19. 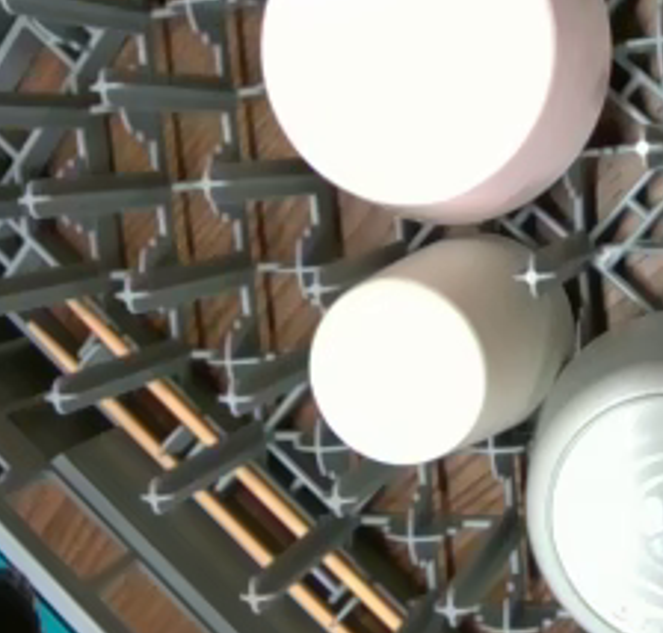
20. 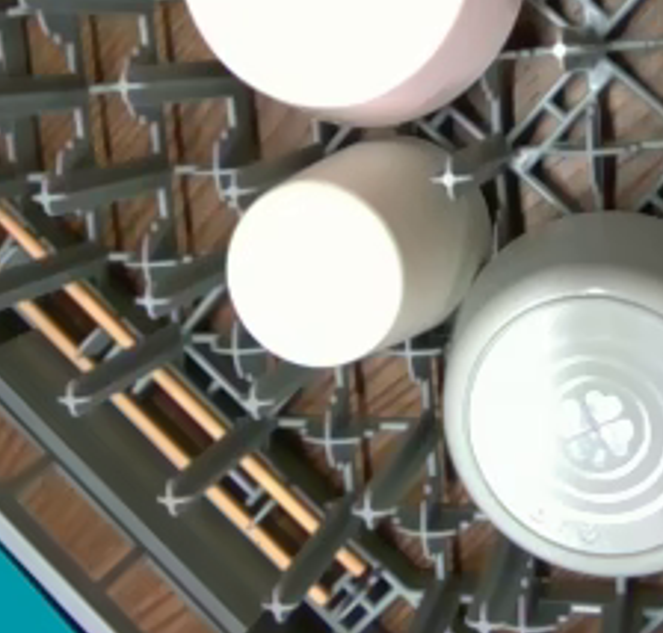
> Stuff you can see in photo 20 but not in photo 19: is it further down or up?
down
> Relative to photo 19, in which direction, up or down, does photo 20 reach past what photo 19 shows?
down
